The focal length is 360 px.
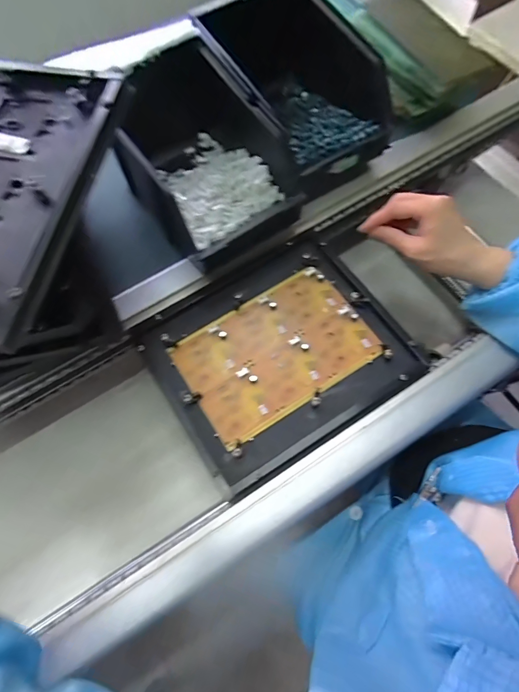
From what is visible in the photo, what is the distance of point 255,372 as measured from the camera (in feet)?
1.337

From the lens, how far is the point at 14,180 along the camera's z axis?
1.035ft

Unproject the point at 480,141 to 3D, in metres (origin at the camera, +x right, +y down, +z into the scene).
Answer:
(0.335, -0.304, 0.579)

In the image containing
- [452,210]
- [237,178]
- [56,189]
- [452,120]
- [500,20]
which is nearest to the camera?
[56,189]

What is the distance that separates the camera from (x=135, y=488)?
1.528 ft

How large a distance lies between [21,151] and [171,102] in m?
0.296

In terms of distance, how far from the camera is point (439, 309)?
0.555 meters

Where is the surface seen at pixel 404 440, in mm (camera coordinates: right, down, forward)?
(152, 101, 362)

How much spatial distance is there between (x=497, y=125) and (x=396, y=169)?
0.637 ft

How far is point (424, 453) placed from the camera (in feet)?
1.571

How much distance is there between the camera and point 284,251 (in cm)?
46.9

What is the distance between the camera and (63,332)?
0.322m

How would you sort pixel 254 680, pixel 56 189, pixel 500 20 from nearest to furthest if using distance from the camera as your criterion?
1. pixel 56 189
2. pixel 254 680
3. pixel 500 20

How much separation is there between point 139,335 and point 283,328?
0.171 m

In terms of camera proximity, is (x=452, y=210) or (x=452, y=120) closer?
(x=452, y=210)

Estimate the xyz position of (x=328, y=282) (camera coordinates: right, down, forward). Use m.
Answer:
(0.087, -0.075, 0.456)

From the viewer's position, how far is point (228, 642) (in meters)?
0.871

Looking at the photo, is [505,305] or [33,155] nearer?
[33,155]

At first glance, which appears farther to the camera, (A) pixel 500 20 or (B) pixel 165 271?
(A) pixel 500 20

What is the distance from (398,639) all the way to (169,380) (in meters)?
0.312

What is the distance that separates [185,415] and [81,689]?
243 mm

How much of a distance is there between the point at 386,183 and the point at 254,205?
198 mm

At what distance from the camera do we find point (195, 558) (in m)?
0.320
